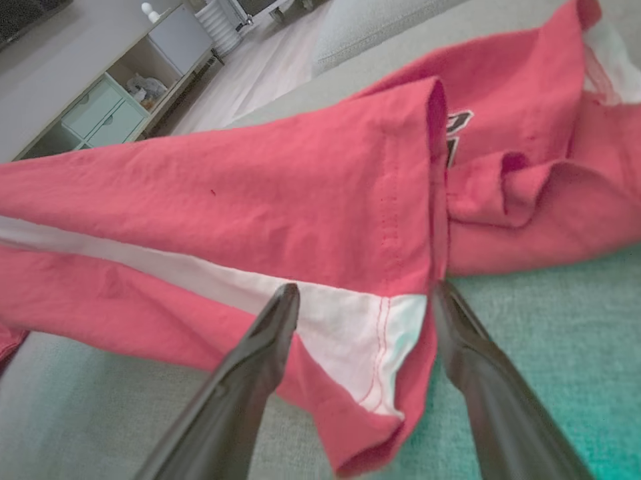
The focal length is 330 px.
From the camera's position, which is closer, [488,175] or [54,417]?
[488,175]

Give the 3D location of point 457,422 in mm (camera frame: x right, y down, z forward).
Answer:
(39, 53, 88)

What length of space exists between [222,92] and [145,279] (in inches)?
96.66

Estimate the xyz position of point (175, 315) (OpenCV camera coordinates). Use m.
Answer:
(-0.064, 0.034, 0.152)

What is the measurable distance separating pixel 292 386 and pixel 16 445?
274 millimetres

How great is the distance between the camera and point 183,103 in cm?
282.1

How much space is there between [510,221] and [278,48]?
8.034 ft

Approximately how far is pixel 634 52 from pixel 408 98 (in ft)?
0.335

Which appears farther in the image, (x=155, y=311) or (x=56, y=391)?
(x=56, y=391)

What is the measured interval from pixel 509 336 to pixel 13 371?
17.12 inches

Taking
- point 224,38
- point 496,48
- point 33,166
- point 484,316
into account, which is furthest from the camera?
point 224,38

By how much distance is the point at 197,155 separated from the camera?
16.1 cm

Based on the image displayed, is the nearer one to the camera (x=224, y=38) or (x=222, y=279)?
(x=222, y=279)

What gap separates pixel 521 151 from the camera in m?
0.112

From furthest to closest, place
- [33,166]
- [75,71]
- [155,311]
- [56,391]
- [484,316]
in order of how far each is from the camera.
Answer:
1. [75,71]
2. [56,391]
3. [33,166]
4. [155,311]
5. [484,316]

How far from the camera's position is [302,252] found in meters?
0.130

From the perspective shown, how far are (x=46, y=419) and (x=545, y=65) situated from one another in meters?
0.359

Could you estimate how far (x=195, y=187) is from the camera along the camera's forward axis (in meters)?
0.158

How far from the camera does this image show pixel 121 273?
0.170m

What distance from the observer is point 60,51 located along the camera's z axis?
2234 mm

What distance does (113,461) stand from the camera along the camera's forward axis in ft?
0.557

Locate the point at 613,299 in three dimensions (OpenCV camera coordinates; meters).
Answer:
(0.082, 0.016, 0.081)

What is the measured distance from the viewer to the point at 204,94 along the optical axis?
2.568 metres
